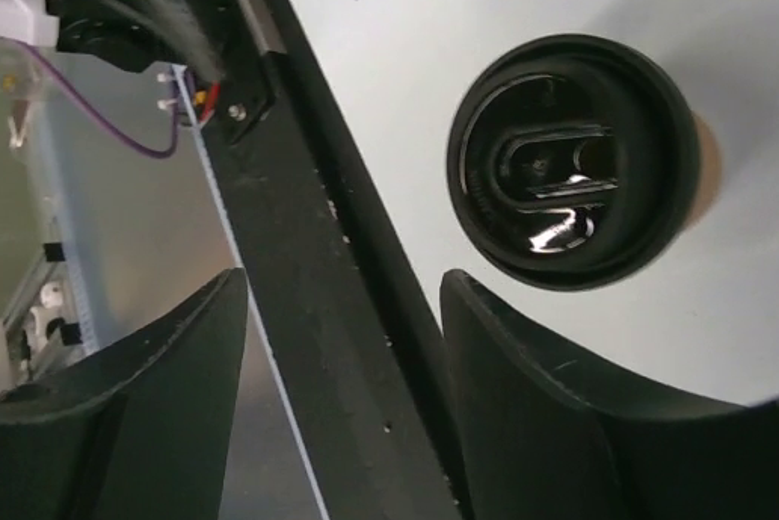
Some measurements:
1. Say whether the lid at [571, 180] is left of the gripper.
No
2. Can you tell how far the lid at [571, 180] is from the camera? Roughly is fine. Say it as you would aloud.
One hundred ninety-three millimetres
